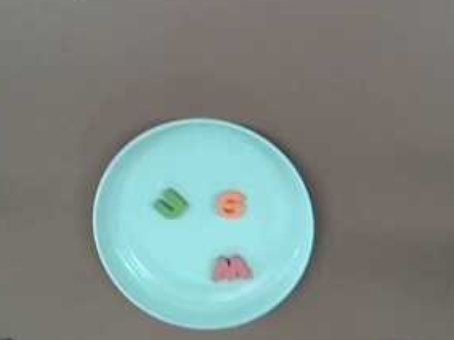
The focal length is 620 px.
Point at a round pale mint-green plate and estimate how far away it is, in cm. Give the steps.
Pixel: (156, 257)
Opposite edges: (93, 223), (313, 223)
Size in pixels = 313 - 93 = 220 px
True size: about 19.8 cm
Depth = focal length * true size / size in pixels = 620 * 19.8 / 220 = 55.8 cm
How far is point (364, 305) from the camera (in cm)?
58.3
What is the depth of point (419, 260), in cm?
57.0
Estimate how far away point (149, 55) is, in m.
0.552
